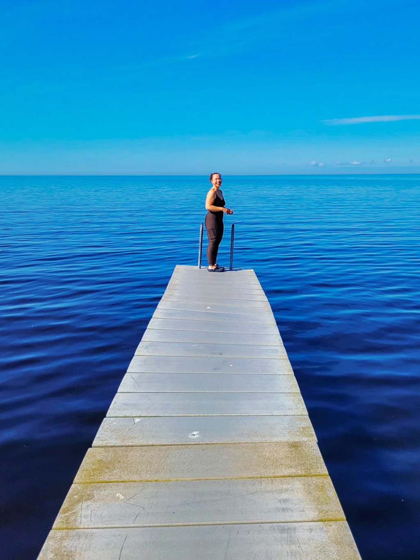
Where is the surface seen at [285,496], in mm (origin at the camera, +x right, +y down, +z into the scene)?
(516, 1482, 2879)

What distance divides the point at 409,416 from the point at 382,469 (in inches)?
46.8

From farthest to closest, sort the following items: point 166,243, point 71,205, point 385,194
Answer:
point 385,194 > point 71,205 > point 166,243

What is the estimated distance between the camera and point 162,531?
2.59 metres

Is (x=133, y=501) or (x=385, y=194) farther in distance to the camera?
(x=385, y=194)

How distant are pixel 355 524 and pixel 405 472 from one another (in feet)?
3.08

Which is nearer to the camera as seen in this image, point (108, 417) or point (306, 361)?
point (108, 417)

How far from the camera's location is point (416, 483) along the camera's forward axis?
418 cm

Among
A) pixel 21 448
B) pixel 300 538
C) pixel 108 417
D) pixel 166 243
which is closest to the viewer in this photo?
pixel 300 538

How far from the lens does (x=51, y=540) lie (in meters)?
2.54

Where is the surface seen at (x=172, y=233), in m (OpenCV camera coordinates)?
(-1.99, -2.47, 22.22)

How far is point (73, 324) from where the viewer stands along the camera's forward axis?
8492 mm

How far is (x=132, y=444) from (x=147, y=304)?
6.71 meters

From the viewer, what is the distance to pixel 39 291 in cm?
1099

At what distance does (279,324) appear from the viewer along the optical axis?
28.8 ft

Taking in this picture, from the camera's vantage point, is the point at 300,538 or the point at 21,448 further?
the point at 21,448

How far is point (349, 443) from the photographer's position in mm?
4875

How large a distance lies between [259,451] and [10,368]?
4.73 meters

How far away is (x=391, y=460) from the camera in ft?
14.9

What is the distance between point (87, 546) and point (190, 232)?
2090 centimetres

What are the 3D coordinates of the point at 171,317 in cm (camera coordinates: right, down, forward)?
(-61, 60, 671)

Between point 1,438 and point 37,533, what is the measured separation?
1560 millimetres

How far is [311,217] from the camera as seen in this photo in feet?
95.1
